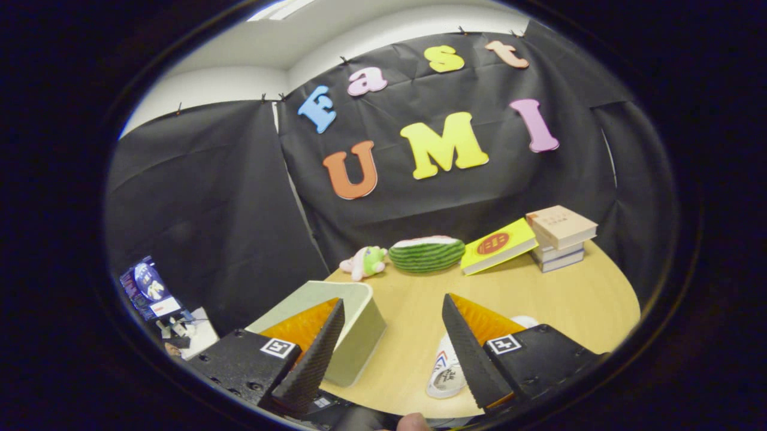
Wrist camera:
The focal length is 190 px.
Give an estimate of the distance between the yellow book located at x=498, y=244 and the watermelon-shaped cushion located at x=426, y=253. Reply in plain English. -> The distance of the yellow book located at x=498, y=244 from the watermelon-shaped cushion located at x=426, y=253 is about 26 cm.
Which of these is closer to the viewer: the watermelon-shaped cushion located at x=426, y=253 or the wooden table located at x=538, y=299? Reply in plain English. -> Checking the watermelon-shaped cushion located at x=426, y=253 against the wooden table located at x=538, y=299, the one with less depth is the wooden table.
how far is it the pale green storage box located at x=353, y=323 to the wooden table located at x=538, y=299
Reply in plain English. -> The pale green storage box located at x=353, y=323 and the wooden table located at x=538, y=299 are 48 cm apart.
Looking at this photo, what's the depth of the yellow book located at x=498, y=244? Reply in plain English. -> The camera is separated from the yellow book located at x=498, y=244 by 59 cm.
